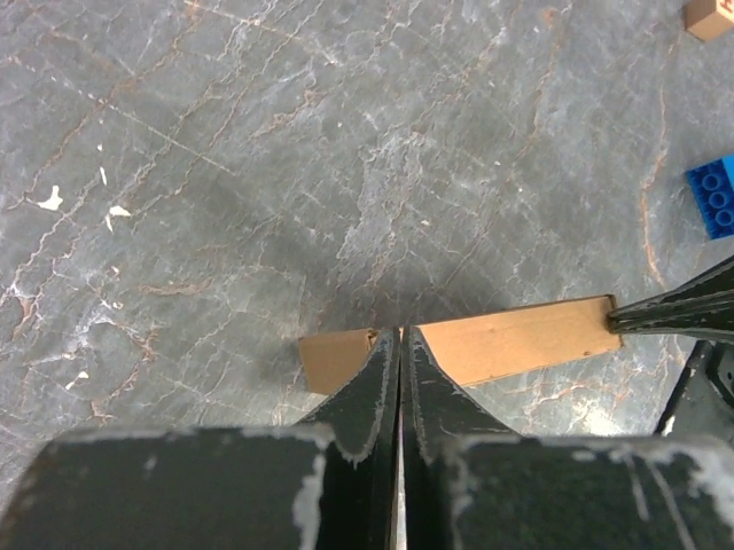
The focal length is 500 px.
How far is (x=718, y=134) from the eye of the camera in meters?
0.434

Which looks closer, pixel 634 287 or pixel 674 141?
pixel 634 287

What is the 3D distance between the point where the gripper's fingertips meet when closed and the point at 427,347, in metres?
0.026

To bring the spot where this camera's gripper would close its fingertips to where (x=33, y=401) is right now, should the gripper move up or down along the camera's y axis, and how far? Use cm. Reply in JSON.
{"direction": "down", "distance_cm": 3.1}

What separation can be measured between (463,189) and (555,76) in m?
0.136

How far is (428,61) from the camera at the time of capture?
314mm

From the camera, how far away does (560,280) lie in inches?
12.81

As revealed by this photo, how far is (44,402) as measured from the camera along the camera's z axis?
20.8 cm

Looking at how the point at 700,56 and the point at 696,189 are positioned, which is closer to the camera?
the point at 696,189

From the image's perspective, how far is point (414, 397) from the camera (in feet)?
0.299

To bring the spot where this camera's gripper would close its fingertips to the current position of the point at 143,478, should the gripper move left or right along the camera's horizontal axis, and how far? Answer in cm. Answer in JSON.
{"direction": "left", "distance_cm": 2.5}

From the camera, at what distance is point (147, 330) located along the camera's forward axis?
0.742 feet

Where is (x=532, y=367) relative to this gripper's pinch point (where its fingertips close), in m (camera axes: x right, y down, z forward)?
(0.060, 0.020, 0.055)

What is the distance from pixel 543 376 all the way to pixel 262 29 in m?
0.261

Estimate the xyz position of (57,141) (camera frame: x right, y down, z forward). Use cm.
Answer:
(-13.4, -5.8, 22.6)

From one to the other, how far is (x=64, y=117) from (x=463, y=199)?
20.9 cm

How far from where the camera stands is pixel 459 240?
29.9 centimetres

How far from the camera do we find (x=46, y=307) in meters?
0.214

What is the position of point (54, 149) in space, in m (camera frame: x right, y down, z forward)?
(-0.135, -0.054, 0.225)

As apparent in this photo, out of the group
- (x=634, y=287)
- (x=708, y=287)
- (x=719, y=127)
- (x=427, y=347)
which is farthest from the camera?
(x=719, y=127)

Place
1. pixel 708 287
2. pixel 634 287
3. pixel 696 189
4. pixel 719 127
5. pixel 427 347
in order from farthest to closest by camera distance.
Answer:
pixel 719 127 > pixel 696 189 > pixel 634 287 > pixel 708 287 > pixel 427 347

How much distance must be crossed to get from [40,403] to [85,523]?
0.212m

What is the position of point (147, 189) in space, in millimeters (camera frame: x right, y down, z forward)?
(-101, -39, 237)

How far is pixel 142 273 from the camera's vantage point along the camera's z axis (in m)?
0.229

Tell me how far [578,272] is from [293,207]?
0.201 metres

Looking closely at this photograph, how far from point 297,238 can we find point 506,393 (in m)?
0.153

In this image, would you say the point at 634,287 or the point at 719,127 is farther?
the point at 719,127
